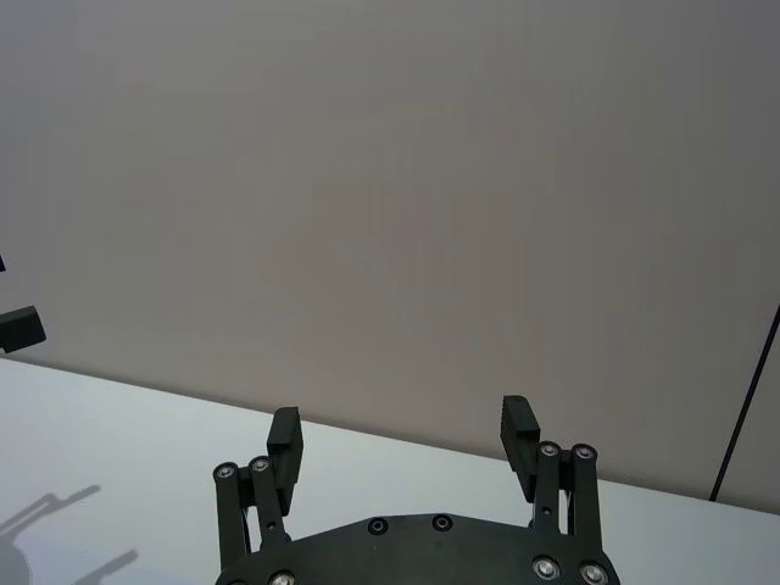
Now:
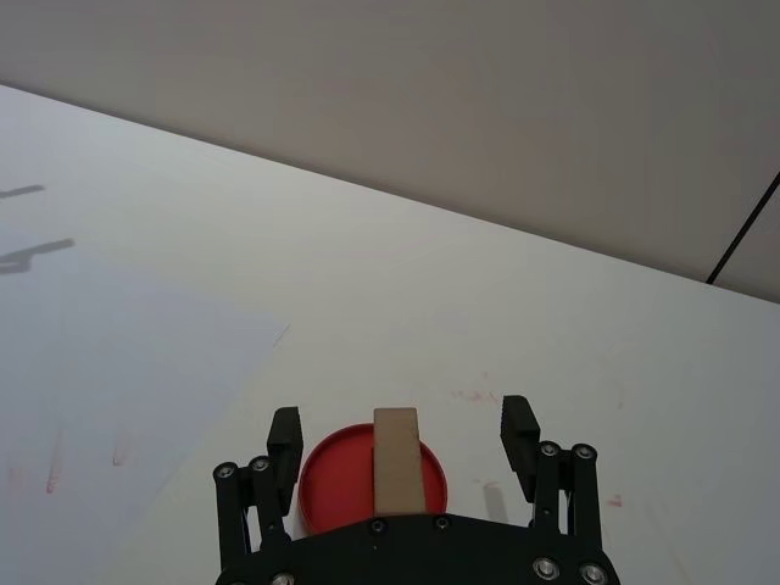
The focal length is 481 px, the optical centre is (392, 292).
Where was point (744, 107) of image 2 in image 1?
[698, 362]
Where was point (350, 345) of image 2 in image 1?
out of view
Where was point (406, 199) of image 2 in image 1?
[425, 449]
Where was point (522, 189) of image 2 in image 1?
hidden
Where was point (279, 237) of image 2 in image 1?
[320, 516]
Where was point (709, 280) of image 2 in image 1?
[712, 497]
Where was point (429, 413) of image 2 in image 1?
out of view
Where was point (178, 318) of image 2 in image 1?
out of view
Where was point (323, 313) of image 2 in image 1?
out of view
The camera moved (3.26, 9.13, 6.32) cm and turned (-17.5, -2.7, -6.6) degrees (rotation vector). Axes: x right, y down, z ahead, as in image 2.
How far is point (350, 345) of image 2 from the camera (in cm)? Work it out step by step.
Same point in image 1: out of view, so can't triangulate
Estimated depth ~ 29.5 cm
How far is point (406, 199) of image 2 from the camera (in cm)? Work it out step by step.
Same point in image 1: (425, 449)
Lens distortion: small
Corrected for the turn = (425, 449) rotated by (17.5, 2.7, 6.6) degrees = (437, 301)
Parallax in y = 301 - 199 = 102 px
Pixels from centre = 301 - 292 = 9 px
Depth = (focal length * move down - pixels from centre * move ahead) / parallax = (481 * 9.13 - 9 * 6.32) / 102 = (4391.53 - 56.88) / 102 = 4334.65 / 102 = 42.5 cm
